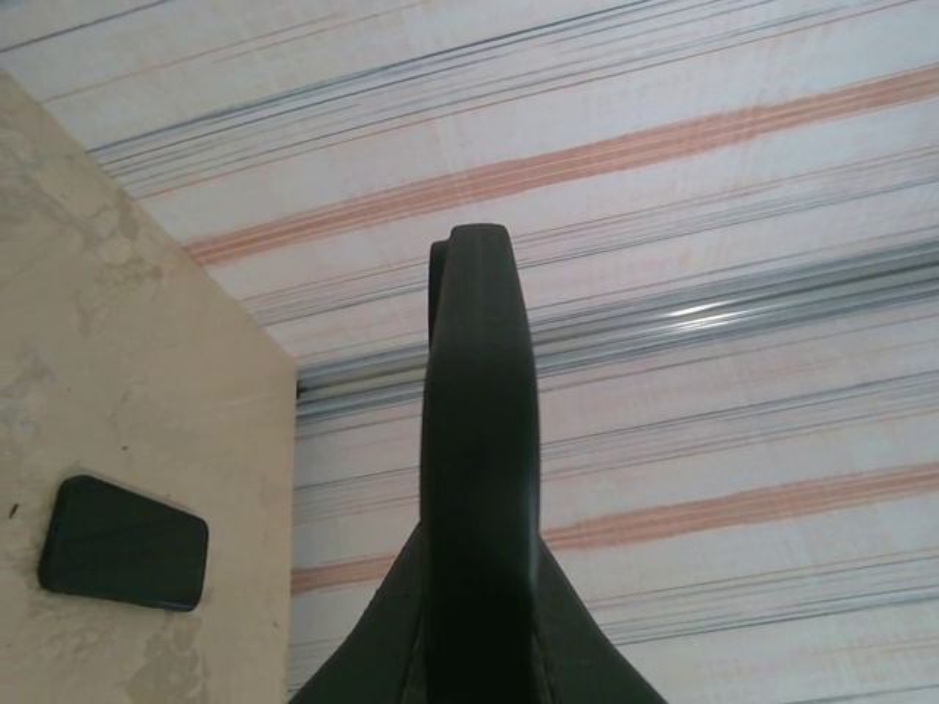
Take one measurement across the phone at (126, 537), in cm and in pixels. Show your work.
Actual size: about 7.3 cm
Edge pixels: (116, 600), (134, 493)
Apparent size = sqrt((134 - 116)^2 + (600 - 493)^2) = 109 px
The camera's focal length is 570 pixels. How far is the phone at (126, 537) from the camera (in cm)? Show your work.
Depth = focal length * actual size / apparent size = 570 * 7.3 / 109 = 38.2 cm
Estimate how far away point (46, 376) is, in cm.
37.8
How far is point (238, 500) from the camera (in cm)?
57.7
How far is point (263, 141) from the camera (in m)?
0.476
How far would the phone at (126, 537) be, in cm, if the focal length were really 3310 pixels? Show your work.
Depth = focal length * actual size / apparent size = 3310 * 7.3 / 109 = 221.7 cm
